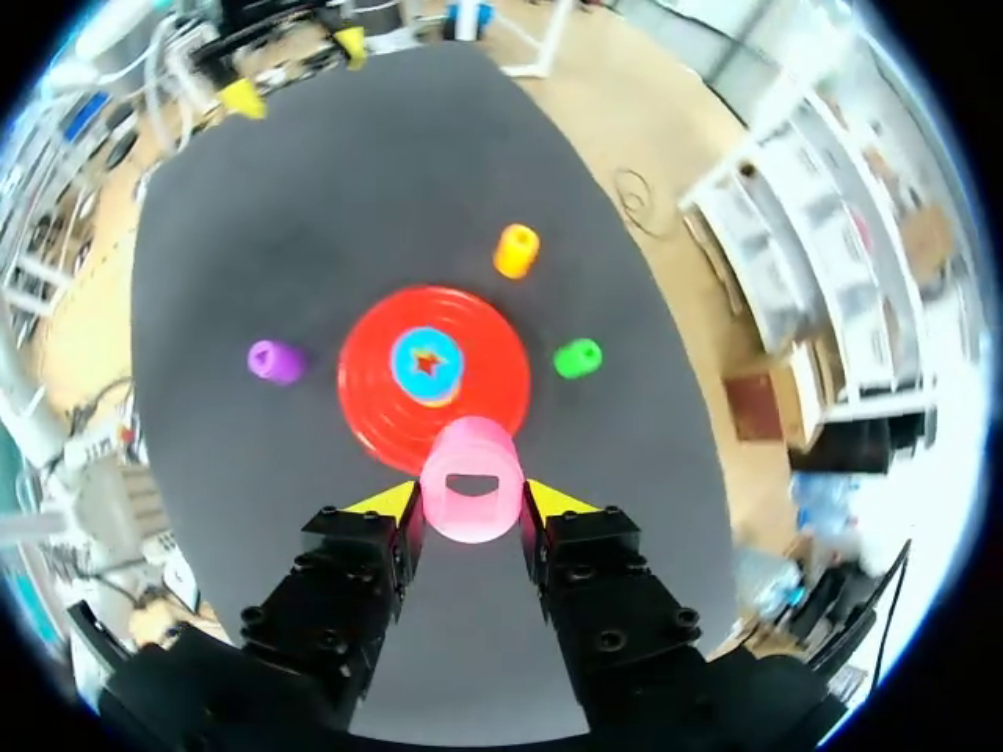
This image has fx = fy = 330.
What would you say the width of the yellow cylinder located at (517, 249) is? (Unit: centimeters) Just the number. 3.6
